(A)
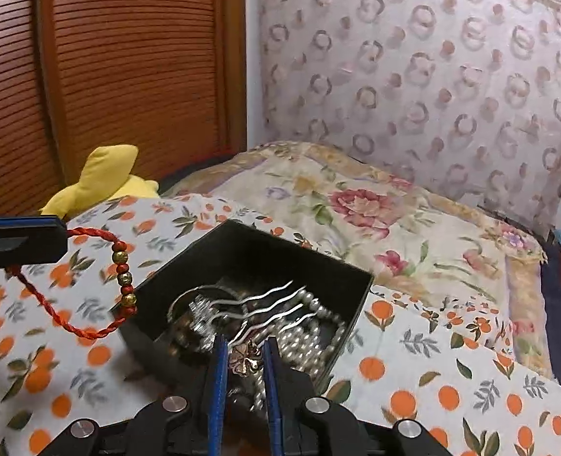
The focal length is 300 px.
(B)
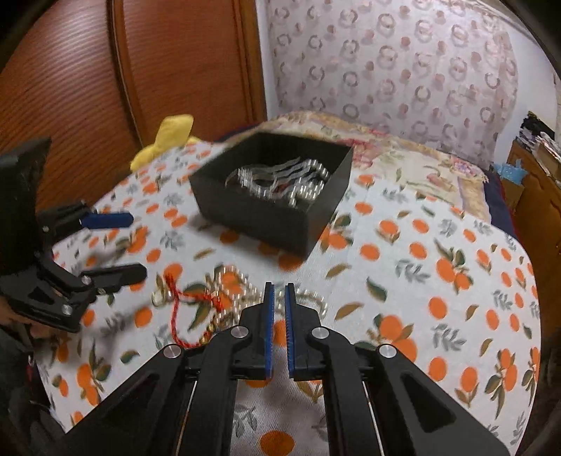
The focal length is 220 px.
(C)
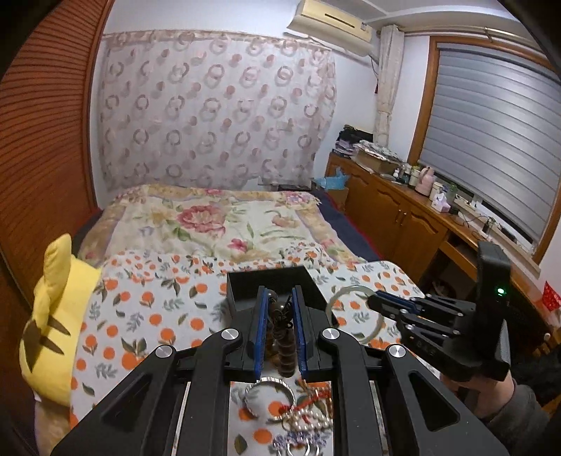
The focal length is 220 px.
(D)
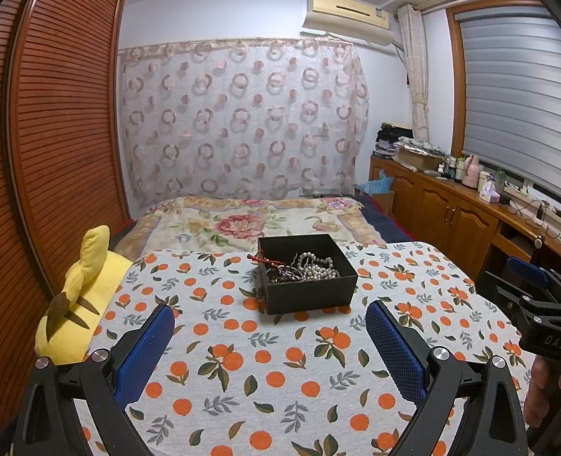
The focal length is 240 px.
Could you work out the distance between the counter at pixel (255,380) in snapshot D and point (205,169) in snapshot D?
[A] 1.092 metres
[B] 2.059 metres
B

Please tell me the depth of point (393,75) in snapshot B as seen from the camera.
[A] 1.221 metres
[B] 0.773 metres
A

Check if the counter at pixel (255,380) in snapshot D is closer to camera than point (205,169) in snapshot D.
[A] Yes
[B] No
A

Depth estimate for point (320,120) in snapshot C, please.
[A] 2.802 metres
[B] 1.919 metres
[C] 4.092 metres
B

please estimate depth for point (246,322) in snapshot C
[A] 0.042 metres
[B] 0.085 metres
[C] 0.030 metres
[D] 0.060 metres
B

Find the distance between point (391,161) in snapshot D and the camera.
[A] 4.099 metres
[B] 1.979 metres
B

